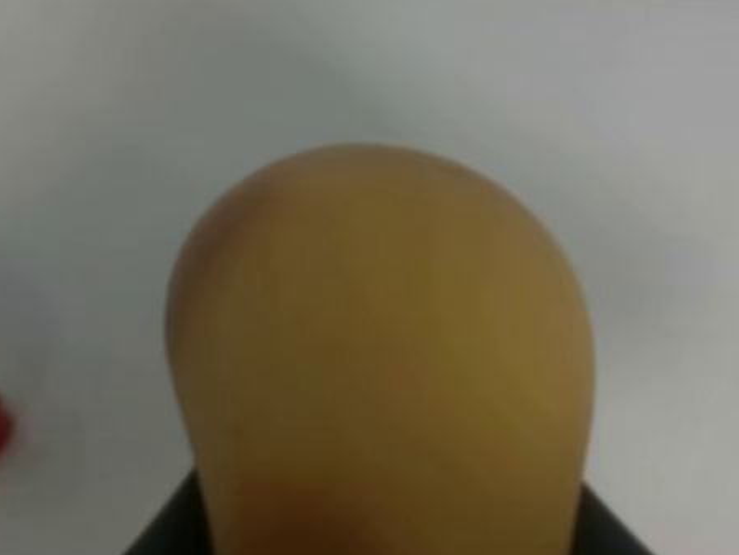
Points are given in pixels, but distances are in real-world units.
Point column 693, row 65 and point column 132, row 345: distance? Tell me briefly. I'd say 5.1 in.
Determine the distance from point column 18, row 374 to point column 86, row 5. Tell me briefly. ~3.1 in
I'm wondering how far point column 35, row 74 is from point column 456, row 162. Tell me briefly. Straight line: 3.5 in.
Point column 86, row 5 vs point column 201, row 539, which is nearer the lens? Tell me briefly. Point column 201, row 539, I think.
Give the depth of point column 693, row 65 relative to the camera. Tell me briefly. I'd say 8.4 in.
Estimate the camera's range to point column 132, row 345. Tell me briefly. Close to 7.6 in.
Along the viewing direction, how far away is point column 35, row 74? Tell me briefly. The camera is 8.1 in from point column 35, row 74.
